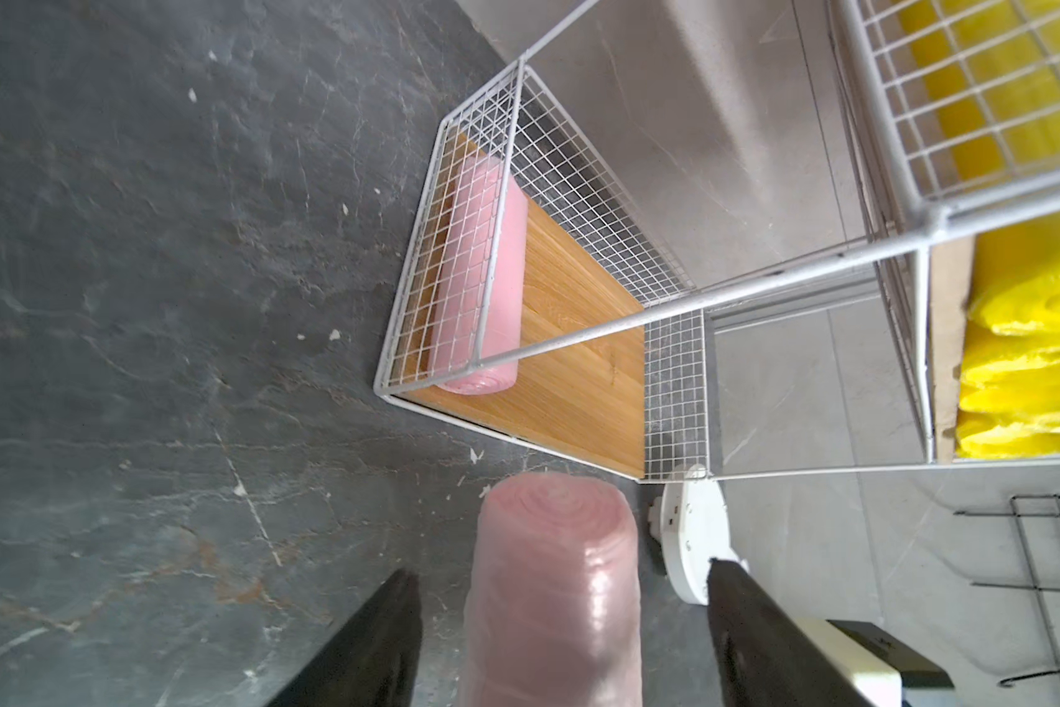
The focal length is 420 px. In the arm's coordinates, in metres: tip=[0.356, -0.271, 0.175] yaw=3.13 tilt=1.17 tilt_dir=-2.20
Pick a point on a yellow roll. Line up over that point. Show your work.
Yellow roll: at (1059, 431)
Where the gripper would land: (275, 568)
Gap right in the picture: about 0.228 m
Gap up in the picture: about 0.056 m
Picture right, in the arm's axes = (cos(yaw), sin(yaw)) = (cos(3.13), sin(3.13)) = (-1.000, 0.012)
Picture up, in the arm's axes = (-sin(yaw), cos(yaw)) = (-0.012, -1.000)
Move = gap right * picture right + gap up * picture up = 0.228 * (-1.000, 0.012) + 0.056 * (-0.012, -1.000) = (-0.229, -0.053) m
Target = tip + move = (0.356, -0.271) + (-0.229, -0.053) = (0.127, -0.324) m
Distance to move = sqrt((-0.229)^2 + (-0.053)^2) = 0.235 m
Lined up already (within 0.02 m)? 0.235 >= 0.02, so no
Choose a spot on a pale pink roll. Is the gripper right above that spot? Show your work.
Pale pink roll: at (482, 169)
Where the gripper would land: (275, 568)
Gap right in the picture: about 0.045 m
Gap up in the picture: about 0.212 m
Picture right, in the arm's axes = (cos(yaw), sin(yaw)) = (cos(3.13), sin(3.13)) = (-1.000, 0.012)
Picture up, in the arm's axes = (-sin(yaw), cos(yaw)) = (-0.012, -1.000)
Move = gap right * picture right + gap up * picture up = 0.045 * (-1.000, 0.012) + 0.212 * (-0.012, -1.000) = (-0.048, -0.211) m
Target = tip + move = (0.356, -0.271) + (-0.048, -0.211) = (0.308, -0.482) m
Distance to move = sqrt((-0.048)^2 + (-0.211)^2) = 0.216 m
Lined up (within 0.02 m)? 0.216 >= 0.02, so no
